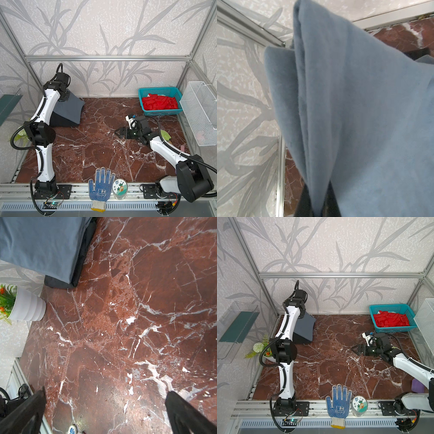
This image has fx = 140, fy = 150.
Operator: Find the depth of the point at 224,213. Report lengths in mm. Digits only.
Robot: 318
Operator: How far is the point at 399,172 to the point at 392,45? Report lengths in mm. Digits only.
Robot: 218
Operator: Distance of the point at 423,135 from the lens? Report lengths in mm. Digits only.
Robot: 203
